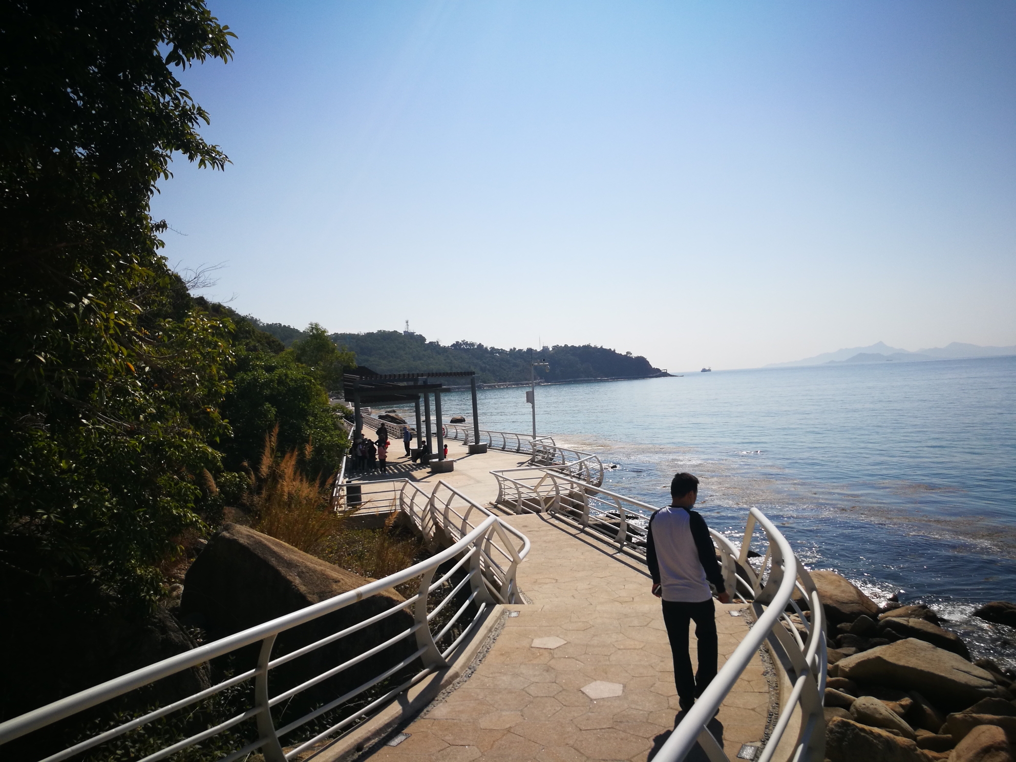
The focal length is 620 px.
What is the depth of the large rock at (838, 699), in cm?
629.7
